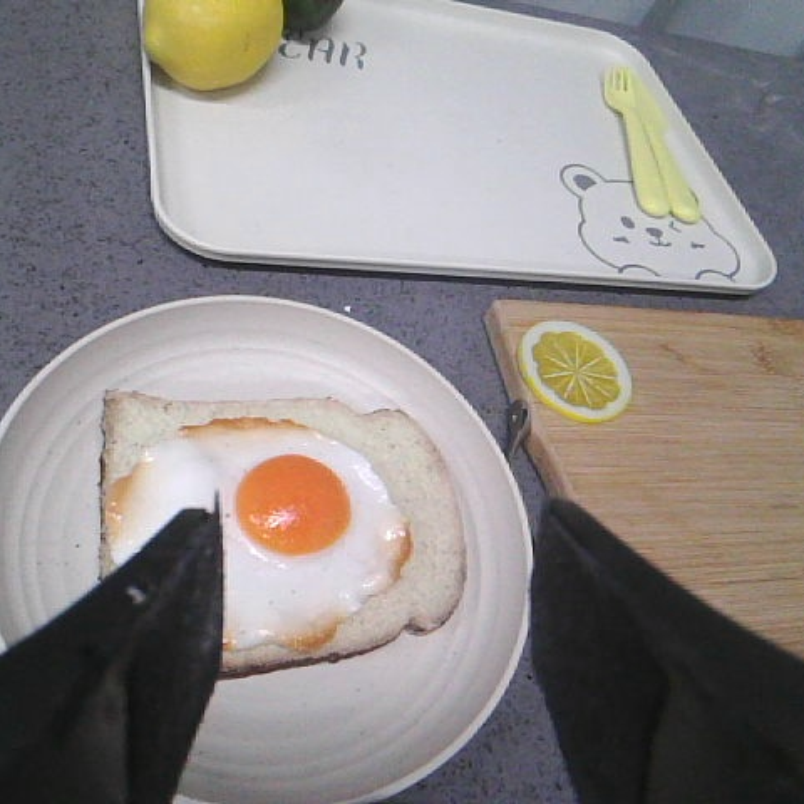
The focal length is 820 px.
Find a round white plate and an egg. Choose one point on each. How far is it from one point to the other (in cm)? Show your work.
Round white plate: pixel (352, 729), depth ≈ 27.9 cm
Egg: pixel (312, 523), depth ≈ 29.3 cm
Difference across the image ≈ 6.8 cm
Depth difference = 29.3 - 27.9 = 1.4 cm
Straight-line distance = sqrt(difference across the image^2 + depth difference^2) = sqrt(6.8^2 + 1.4^2) = 6.9 cm
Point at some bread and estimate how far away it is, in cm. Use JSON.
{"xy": [397, 448], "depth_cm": 33.4}
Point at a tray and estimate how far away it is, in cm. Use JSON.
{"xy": [424, 134], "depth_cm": 49.7}
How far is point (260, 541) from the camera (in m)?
0.28
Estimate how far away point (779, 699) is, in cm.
7.0
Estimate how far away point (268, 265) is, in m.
0.40
